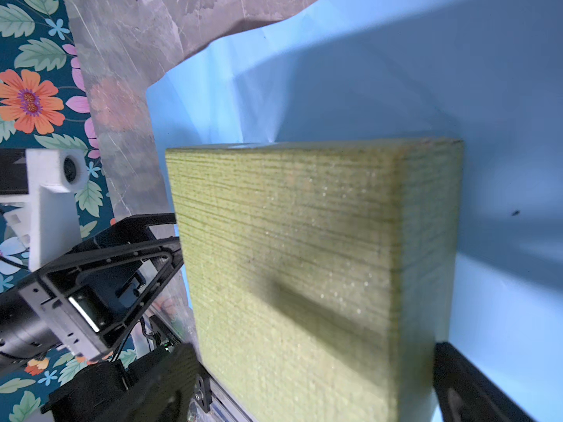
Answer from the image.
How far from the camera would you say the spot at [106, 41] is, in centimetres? 39.3 centimetres
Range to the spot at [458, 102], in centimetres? 10.3 centimetres
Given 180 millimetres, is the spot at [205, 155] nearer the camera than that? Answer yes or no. yes
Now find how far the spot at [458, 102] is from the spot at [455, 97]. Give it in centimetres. 0.3 centimetres
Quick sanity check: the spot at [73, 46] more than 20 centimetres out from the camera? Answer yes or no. yes
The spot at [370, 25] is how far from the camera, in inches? 4.8 inches
